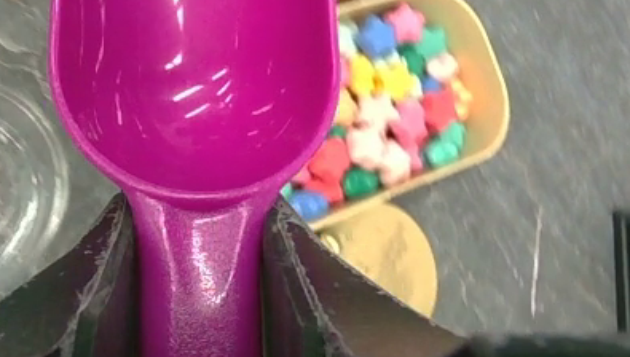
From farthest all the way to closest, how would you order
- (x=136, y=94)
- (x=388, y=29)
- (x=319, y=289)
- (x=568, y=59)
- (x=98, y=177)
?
(x=568, y=59) > (x=388, y=29) > (x=98, y=177) > (x=136, y=94) > (x=319, y=289)

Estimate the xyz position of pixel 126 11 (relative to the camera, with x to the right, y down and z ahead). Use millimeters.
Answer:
(-42, -37, 148)

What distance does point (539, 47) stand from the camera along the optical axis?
505 millimetres

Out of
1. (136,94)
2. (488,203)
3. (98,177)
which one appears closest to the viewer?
(136,94)

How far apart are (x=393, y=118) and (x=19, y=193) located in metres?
0.197

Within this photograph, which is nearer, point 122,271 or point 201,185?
point 122,271

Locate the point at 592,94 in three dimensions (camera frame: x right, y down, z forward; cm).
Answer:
(19.7, -6.1, 52.7)

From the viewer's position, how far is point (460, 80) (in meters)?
0.428

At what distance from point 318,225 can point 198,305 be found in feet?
0.775

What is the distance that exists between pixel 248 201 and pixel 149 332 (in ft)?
0.094

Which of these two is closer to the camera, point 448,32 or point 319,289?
point 319,289

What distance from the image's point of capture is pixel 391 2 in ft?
1.289

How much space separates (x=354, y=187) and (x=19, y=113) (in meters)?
0.173

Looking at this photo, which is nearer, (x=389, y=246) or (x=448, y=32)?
(x=389, y=246)

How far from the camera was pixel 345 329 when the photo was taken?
8.0 centimetres

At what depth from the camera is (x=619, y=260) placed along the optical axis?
50.8 cm

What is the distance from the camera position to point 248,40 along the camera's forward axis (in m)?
0.150

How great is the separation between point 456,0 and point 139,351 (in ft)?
1.097

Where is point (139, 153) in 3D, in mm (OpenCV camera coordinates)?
(-35, -5, 133)

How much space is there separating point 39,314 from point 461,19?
1.213 ft

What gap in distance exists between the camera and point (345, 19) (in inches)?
15.28

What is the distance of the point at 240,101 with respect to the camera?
147 millimetres

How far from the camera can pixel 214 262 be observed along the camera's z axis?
121 mm
